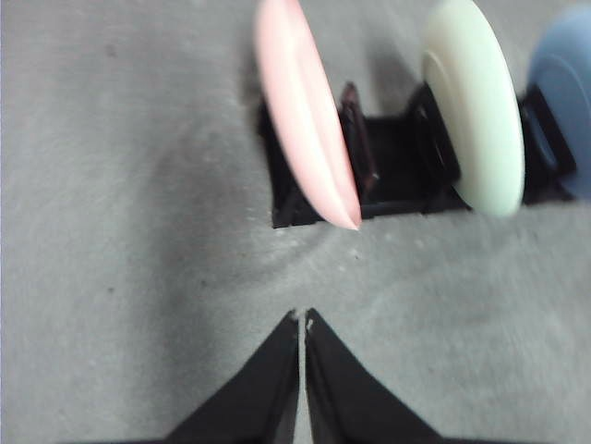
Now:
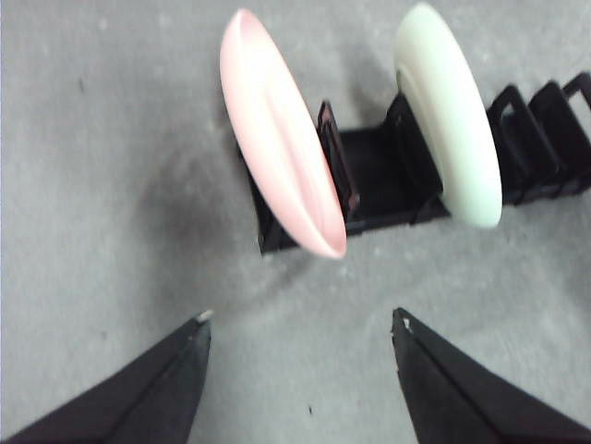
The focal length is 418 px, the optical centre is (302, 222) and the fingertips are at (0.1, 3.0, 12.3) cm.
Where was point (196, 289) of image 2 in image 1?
[206, 255]
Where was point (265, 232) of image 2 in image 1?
[279, 206]
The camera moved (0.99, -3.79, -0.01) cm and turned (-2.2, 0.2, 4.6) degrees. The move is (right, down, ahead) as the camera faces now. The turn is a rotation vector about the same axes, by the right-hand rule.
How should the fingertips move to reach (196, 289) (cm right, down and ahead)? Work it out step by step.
Match in image 1: (206, 255)
Lens distortion: small
Corrected for the turn = (206, 255) rotated by (2.2, -0.2, -4.6) degrees = (207, 247)
Disparity in y = 247 − 289 = -42 px
Pixels from centre = 247 − 222 = 25 px
Depth = (focal length × move down − pixels from centre × move ahead) ÷ disparity = (418 × (-3.79) − 25 × (-0.01)) ÷ (-42) = (-1584.22 − (-0.25)) ÷ (-42) = -1583.97 ÷ (-42) = 37.7 cm
Right of the camera = (x − centre x) × depth ÷ focal length = (196 − 302) × 37.7 ÷ 418 = -9.6 cm
Down from the camera = (y − centre y) × depth ÷ focal length = (289 − 222) × 37.7 ÷ 418 = 6.0 cm
Offset = (right, down, depth) − fingertips = (-9.6, 6.0, 37.7) − (0.1, 3.0, 12.3) = (-9.7, 3.0, 25.4) cm
Is that point where the fingertips would close? no
